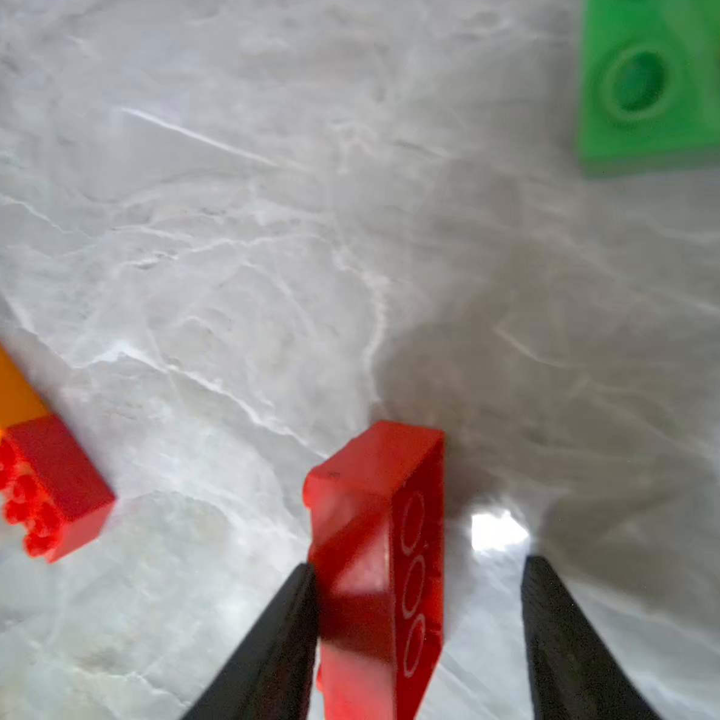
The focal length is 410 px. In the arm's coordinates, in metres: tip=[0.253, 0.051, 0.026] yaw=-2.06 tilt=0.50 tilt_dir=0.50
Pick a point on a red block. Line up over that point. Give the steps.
Red block: pixel (374, 493)
Going straight down, the gripper lands at: (412, 587)
Gap right in the image ≈ -0.004 m
Gap up in the image ≈ 0.027 m
Image right, in the arm's axes = (cos(yaw), sin(yaw)) = (cos(-2.06), sin(-2.06)) = (-0.470, -0.883)
Image up, in the arm's axes = (-sin(yaw), cos(yaw)) = (0.883, -0.470)
Move = gap right * image right + gap up * image up = -0.004 * (-0.470, -0.883) + 0.027 * (0.883, -0.470) = (0.026, -0.009) m
Goal = tip + move = (0.253, 0.051) + (0.026, -0.009) = (0.279, 0.042) m
Length of the move = sqrt(0.026^2 + (-0.009)^2) = 0.028 m
Already lined up (within 0.02 m)? 0.028 >= 0.02, so no
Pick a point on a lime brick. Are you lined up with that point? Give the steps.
Lime brick: pixel (714, 73)
Going straight down, the gripper lands at: (412, 587)
Gap right in the image ≈ 0.045 m
Gap up in the image ≈ 0.093 m
Image right, in the arm's axes = (cos(yaw), sin(yaw)) = (cos(-2.06), sin(-2.06)) = (-0.470, -0.883)
Image up, in the arm's axes = (-sin(yaw), cos(yaw)) = (0.883, -0.470)
Move = gap right * image right + gap up * image up = 0.045 * (-0.470, -0.883) + 0.093 * (0.883, -0.470) = (0.061, -0.083) m
Goal = tip + move = (0.253, 0.051) + (0.061, -0.083) = (0.314, -0.032) m
Length of the move = sqrt(0.061^2 + (-0.083)^2) = 0.103 m
Lined up (within 0.02 m)? 0.103 >= 0.02, so no
